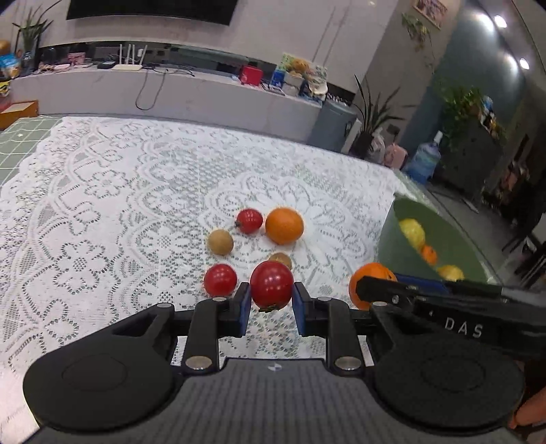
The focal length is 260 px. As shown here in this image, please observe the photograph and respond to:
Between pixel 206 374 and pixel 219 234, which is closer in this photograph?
pixel 206 374

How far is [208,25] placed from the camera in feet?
4.274

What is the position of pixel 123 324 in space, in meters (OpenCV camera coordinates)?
(-0.055, 0.035, 0.077)

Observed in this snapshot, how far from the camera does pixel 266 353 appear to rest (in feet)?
0.674

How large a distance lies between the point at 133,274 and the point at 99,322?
0.201ft

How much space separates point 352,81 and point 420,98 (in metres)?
0.839

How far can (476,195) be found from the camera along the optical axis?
9.462ft

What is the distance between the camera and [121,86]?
122.5 cm

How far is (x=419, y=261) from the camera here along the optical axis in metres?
0.257

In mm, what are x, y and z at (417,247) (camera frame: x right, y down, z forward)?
(215, 30, 342)

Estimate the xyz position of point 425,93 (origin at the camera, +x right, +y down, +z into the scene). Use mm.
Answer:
(1529, -1365, 1989)

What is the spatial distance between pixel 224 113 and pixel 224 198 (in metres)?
1.459

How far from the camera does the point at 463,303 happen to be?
9.9 cm

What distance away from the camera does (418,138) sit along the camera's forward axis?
2.357m

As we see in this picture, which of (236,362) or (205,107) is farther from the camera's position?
(205,107)

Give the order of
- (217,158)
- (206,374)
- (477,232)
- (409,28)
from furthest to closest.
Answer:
(477,232), (409,28), (217,158), (206,374)

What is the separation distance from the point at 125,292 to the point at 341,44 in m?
2.179

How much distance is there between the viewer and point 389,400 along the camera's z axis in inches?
1.72

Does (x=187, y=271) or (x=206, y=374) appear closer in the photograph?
(x=206, y=374)

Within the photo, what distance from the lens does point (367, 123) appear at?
1987 mm

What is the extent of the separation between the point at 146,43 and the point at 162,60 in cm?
19.5

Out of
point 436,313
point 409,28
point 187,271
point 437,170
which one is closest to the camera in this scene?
point 436,313

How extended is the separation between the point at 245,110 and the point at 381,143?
127.9cm
